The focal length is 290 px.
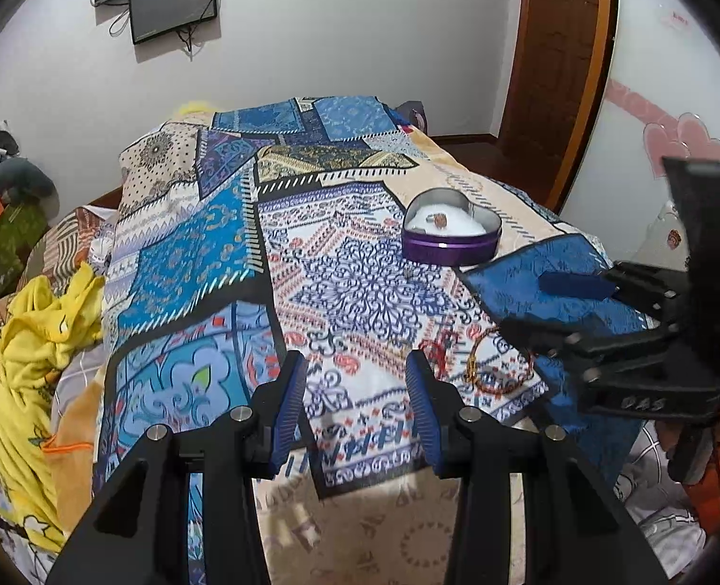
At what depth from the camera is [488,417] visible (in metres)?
0.074

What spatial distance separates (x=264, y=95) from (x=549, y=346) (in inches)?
60.62

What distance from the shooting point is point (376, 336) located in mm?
219

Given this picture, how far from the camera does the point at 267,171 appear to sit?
360mm

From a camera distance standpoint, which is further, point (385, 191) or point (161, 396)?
point (385, 191)

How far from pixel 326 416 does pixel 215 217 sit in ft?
0.851

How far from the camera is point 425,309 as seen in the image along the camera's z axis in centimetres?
23.4

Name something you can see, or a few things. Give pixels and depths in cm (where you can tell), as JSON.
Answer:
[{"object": "wooden door", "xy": [556, 74], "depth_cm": 112.8}, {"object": "yellow garment", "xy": [37, 340]}, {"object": "bracelet", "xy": [499, 364]}, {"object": "purple heart-shaped jewelry box", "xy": [452, 233]}]

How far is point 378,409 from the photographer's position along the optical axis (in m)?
0.165

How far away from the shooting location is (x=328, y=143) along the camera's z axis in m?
0.661

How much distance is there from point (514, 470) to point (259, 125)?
2.791ft

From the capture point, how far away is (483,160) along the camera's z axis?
5.869ft

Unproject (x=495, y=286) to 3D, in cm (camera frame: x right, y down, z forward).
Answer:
(12.2, -0.5, 24.3)

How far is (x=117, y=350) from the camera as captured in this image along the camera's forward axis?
0.226 m

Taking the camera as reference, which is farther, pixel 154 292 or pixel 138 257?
pixel 138 257

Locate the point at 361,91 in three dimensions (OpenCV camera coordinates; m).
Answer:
(0.012, -1.110, 1.341)

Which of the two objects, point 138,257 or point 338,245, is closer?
point 338,245

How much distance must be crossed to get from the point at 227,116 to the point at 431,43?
137.8 cm
